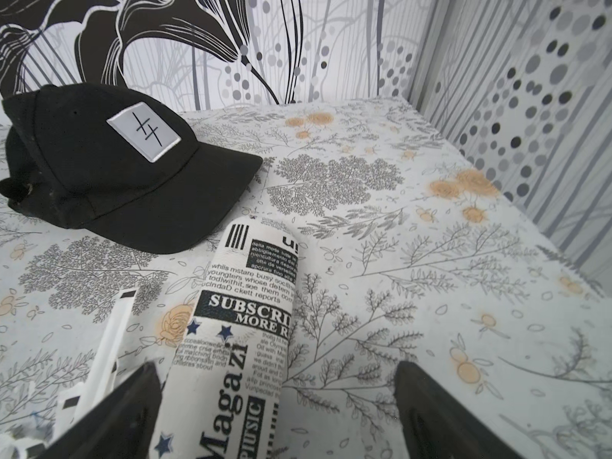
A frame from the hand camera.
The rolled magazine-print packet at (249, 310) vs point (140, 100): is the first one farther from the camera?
No.
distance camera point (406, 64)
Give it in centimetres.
43.9 centimetres.
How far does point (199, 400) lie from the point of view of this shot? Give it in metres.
0.116 metres.
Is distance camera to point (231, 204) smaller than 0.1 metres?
No.
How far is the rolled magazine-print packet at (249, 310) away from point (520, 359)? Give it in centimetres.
16.9 centimetres.
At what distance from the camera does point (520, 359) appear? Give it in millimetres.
174 millimetres.
